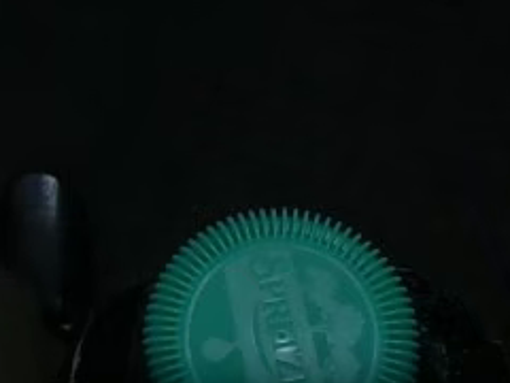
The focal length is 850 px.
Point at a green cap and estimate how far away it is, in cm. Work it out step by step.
Location: (279, 320)
Edges: (145, 350), (417, 350)
Size in pixels = 417 − 145 = 272 px
Physical size ≈ 2.6 cm
Distance from the camera = focal length × physical size ÷ size in pixels = 850 × 2.6 ÷ 272 = 8.1 cm
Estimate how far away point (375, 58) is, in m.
0.624
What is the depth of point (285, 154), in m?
0.618
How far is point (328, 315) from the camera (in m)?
0.081
